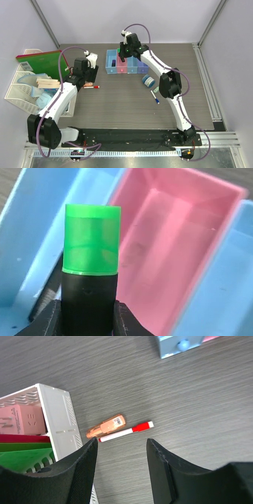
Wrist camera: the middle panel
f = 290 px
how wide the green cap at <92, 239> is? No need to be exact. 1 inch
How far into the scene is the green cap at <92, 239>, counting from the camera? No need to be exact. 5 inches
Tell me the distance between the camera and the pink bin at <168, 235>. No need to be exact. 10 inches
How far off is the green cap at <92, 239> from the pink bin at <168, 235>? No need to be exact. 5 inches
